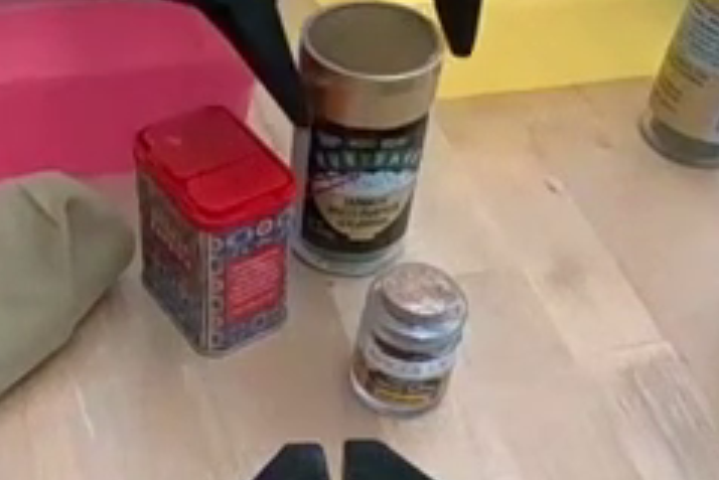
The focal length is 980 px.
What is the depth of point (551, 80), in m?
0.56
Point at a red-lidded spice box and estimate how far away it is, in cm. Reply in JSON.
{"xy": [212, 173], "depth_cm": 38.3}
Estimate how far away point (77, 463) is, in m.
0.39
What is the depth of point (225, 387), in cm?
41.5
